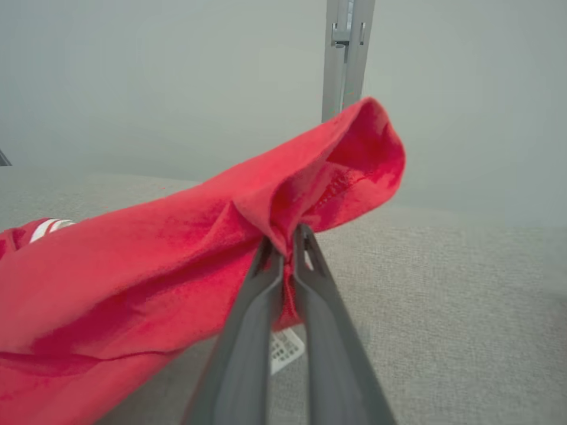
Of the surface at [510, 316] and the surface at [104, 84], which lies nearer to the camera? The surface at [510, 316].
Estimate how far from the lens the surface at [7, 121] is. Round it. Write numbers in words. Seventy centimetres.
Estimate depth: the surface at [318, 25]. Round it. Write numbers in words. Forty-six centimetres.
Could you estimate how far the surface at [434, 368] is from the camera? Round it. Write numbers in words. Twenty centimetres.
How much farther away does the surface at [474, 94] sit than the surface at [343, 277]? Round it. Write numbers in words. Twenty centimetres.
